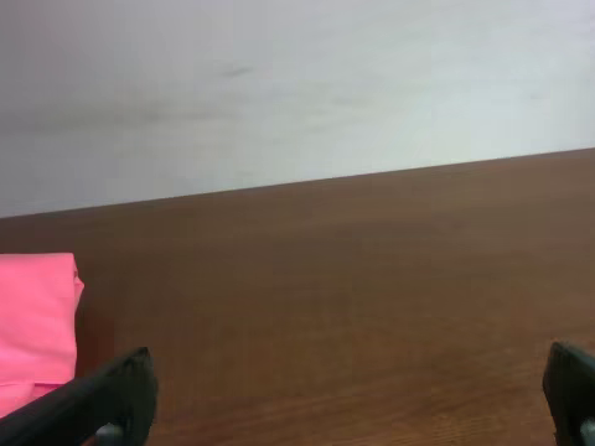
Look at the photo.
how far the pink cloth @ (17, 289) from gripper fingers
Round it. 14 in.
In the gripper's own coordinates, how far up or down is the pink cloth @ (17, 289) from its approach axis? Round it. Down by 5 in.
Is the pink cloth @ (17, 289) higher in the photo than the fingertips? Yes.
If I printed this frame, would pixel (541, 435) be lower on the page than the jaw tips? Yes.
